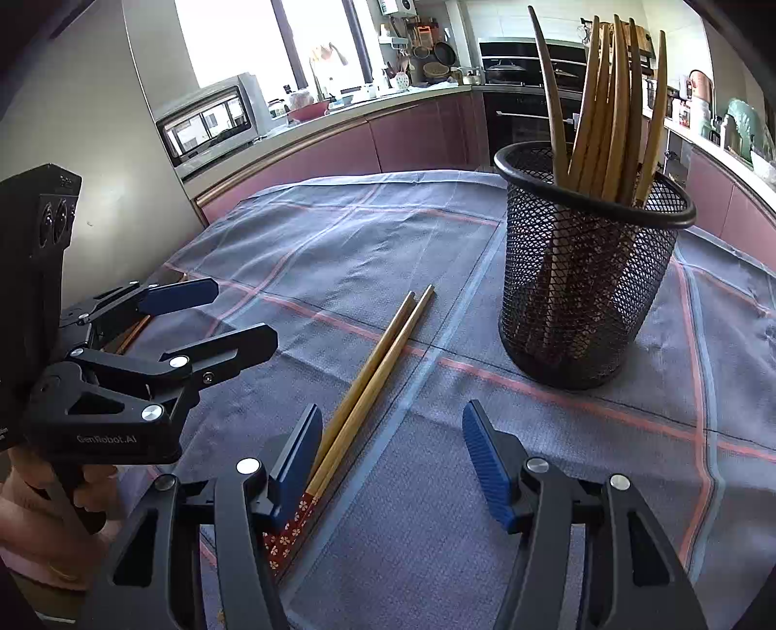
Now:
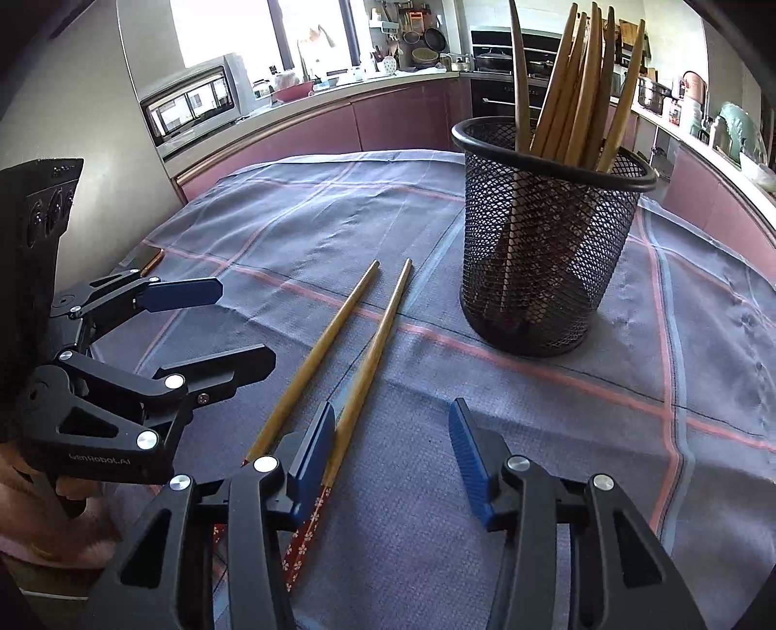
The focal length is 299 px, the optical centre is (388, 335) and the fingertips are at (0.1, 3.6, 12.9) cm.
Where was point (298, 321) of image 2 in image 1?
[334, 355]
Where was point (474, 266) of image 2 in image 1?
[515, 299]
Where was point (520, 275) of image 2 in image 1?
[563, 310]
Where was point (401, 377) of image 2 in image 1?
[444, 415]
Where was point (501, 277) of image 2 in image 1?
[544, 311]
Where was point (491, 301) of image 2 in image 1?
[533, 336]
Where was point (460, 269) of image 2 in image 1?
[497, 300]
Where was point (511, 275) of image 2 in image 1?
[555, 310]
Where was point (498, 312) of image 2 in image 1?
[540, 348]
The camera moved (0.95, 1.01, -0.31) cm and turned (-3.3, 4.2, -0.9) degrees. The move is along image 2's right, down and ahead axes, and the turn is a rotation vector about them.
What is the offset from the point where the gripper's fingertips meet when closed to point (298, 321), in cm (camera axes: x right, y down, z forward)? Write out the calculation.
Match in image 1: (334, 355)
Lens distortion: too large to triangulate
Estimated depth ≈ 17.4 cm
Right of the camera ≈ -5.4 cm
Down from the camera ≈ -0.9 cm
Offset = (right, down, depth) − fingertips = (-5.4, -0.9, 17.4) − (0.1, 3.6, 12.9) = (-5.5, -4.5, 4.5) cm
Is that point where the fingertips would close? no
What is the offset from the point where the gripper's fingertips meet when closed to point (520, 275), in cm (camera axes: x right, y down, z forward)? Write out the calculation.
Match in image 1: (563, 310)
Lens distortion: too large to triangulate
Estimated depth ≈ 10.9 cm
Right of the camera ≈ 5.3 cm
Down from the camera ≈ -2.4 cm
Offset = (right, down, depth) − fingertips = (5.3, -2.4, 10.9) − (0.1, 3.6, 12.9) = (5.2, -6.0, -2.0) cm
Is that point where the fingertips would close? no
